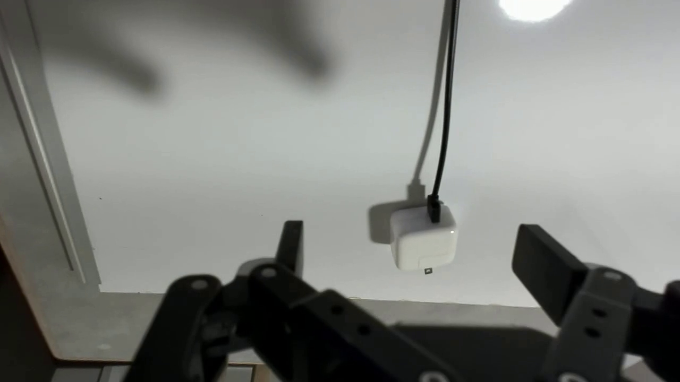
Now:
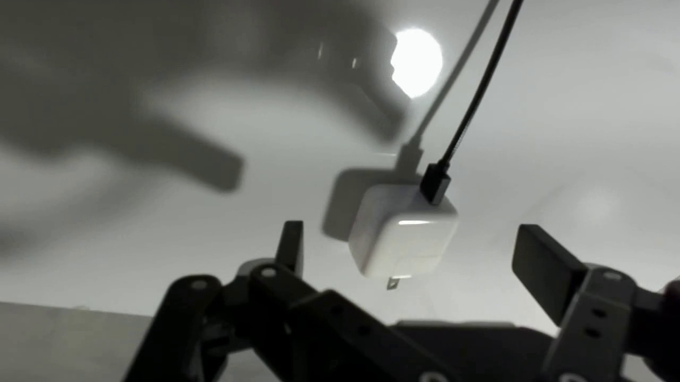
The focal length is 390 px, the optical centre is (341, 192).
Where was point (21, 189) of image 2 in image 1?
[205, 242]
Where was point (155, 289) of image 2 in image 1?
hidden
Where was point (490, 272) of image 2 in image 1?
hidden
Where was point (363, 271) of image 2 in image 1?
[397, 265]
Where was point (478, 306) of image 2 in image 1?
hidden
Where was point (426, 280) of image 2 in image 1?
[470, 260]
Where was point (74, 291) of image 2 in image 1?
hidden
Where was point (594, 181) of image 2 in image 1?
[607, 171]
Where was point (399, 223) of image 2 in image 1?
[410, 237]
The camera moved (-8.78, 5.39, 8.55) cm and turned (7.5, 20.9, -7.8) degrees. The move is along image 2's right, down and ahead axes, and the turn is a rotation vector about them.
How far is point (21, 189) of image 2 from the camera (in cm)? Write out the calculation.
Match in image 1: (205, 242)
Lens distortion: small
With the camera's turn undone = (205, 242) rotated by (-7.5, -20.9, 7.8) degrees = (-6, 279)
Disparity in y = 279 - 189 = 90 px
Pixels from centre = 279 - 192 = 87 px
Depth = (focal length · move down - pixels from centre · move ahead) / disparity = (390 · 5.39 - 87 · 8.55) / 90 = (2102.1 - 743.85) / 90 = 1358.25 / 90 = 15.1 cm
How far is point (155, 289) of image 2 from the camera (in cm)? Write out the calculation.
Match in image 1: hidden, so can't triangulate
Estimated depth ≈ 20.7 cm
